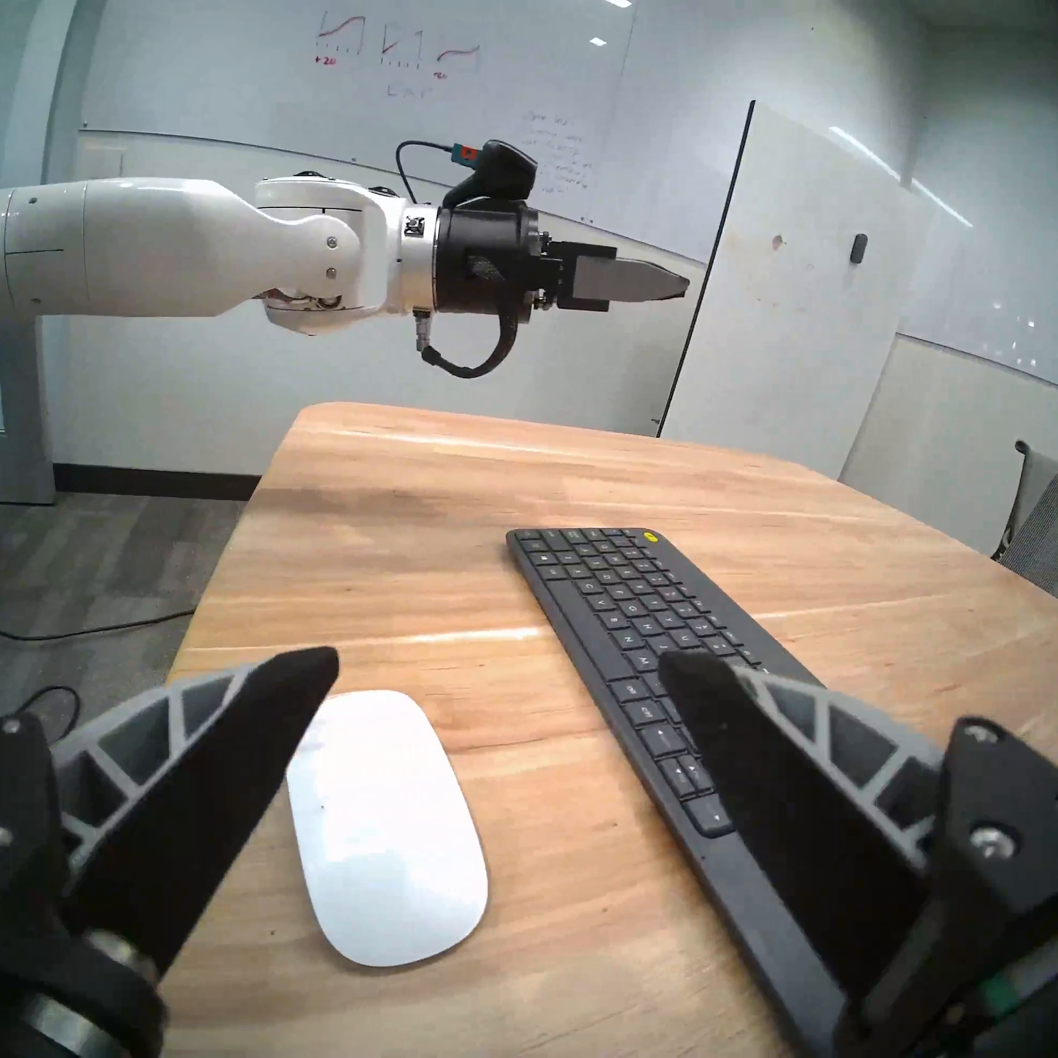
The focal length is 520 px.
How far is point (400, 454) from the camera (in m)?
0.545
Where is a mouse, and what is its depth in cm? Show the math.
Position in the image: (386, 828)
Endpoints: (298, 849), (468, 805)
Size in the image = √((468 − 298)² + (849 − 805)²) = 176 px
Real size ≈ 5.8 cm
Distance from the camera = focal length × real size / size in the image = 520 × 5.8 / 176 = 17.1 cm
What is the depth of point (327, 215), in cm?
31.1
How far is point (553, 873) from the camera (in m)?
0.172
